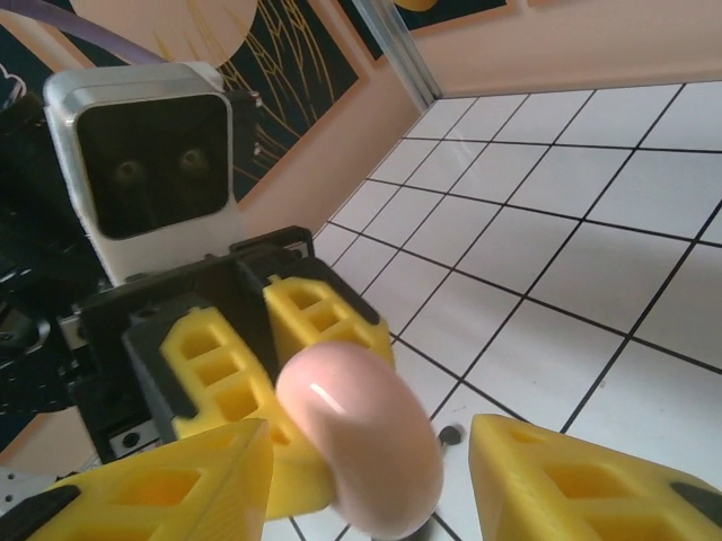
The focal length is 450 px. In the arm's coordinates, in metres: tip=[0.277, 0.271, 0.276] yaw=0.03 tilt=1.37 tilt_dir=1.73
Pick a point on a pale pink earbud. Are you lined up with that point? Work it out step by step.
Pale pink earbud: pixel (344, 397)
Where the gripper would land if it went straight down: (370, 439)
Offset right in the picture ≈ -0.002 m
Offset up in the picture ≈ 0.007 m
Picture right, in the arm's axes = (cos(yaw), sin(yaw)) = (cos(0.03), sin(0.03)) = (1.000, 0.030)
Picture up, in the arm's axes = (-sin(yaw), cos(yaw)) = (-0.030, 1.000)
Move = offset right * picture right + offset up * picture up = -0.002 * (1.000, 0.030) + 0.007 * (-0.030, 1.000) = (-0.002, 0.007) m
Target = tip + move = (0.277, 0.271) + (-0.002, 0.007) = (0.275, 0.278) m
Distance to move = sqrt((-0.002)^2 + 0.007^2) = 0.007 m
Lined up (within 0.02 m)? 0.007 < 0.02, so yes
